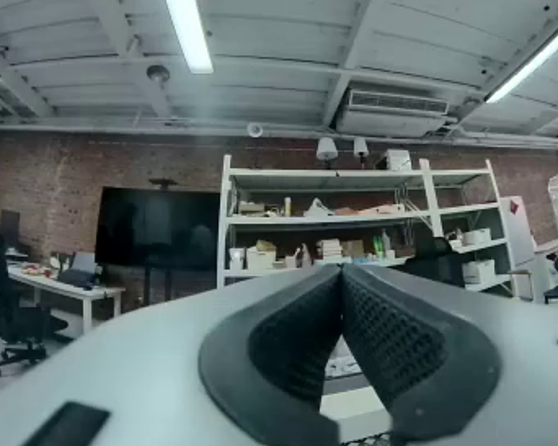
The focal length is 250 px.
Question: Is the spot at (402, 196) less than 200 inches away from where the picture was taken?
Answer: Yes

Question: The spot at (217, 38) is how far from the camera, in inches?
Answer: Approx. 68.3 inches

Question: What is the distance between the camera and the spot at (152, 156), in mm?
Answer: Approx. 2804 millimeters

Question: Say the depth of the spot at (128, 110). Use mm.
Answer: Approx. 2897 millimeters

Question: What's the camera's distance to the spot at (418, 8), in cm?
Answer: Approx. 119.3 centimeters

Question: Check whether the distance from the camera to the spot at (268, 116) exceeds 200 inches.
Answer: No

